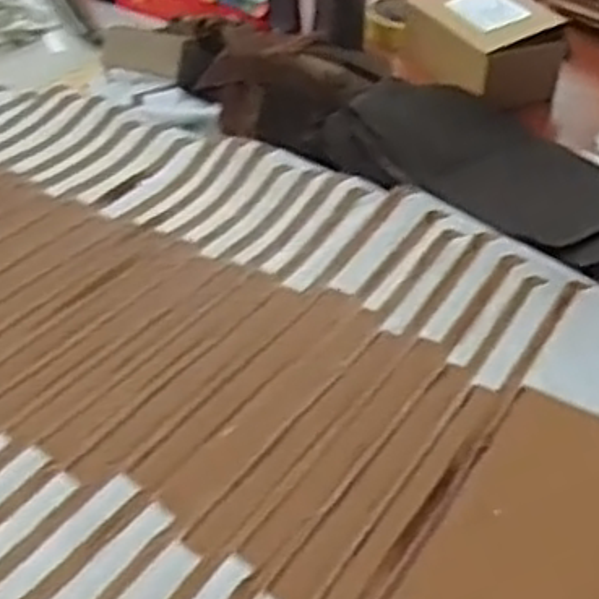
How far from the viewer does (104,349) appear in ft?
2.104

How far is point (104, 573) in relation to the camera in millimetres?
515

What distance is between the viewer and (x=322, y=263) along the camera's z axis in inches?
27.74

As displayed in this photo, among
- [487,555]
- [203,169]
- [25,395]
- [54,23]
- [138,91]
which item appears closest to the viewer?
[487,555]

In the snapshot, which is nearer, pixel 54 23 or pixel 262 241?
pixel 262 241

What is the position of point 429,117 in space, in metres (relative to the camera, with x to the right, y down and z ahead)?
(0.104, -0.145, 0.839)

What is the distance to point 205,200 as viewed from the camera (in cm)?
75.5

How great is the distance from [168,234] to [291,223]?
0.085 metres

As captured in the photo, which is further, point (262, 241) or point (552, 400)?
point (262, 241)

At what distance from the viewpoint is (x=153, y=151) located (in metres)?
0.799

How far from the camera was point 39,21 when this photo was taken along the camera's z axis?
0.969m

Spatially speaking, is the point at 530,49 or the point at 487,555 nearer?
the point at 487,555

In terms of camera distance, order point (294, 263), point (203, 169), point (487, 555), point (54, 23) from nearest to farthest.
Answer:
point (487, 555), point (294, 263), point (203, 169), point (54, 23)

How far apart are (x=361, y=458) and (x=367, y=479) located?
0.048 ft

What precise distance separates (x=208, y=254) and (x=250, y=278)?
3.8cm

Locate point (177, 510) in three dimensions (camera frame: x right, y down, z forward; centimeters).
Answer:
(-6.1, 10.6, 54.3)

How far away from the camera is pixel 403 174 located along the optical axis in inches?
30.62

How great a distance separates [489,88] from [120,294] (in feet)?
1.326

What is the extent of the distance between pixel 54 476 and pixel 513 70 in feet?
1.800

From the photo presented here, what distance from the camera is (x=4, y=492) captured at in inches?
21.46

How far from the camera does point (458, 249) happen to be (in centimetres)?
71.0

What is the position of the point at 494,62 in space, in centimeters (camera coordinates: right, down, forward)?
(16.8, -20.4, 90.0)

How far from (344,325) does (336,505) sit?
0.480ft
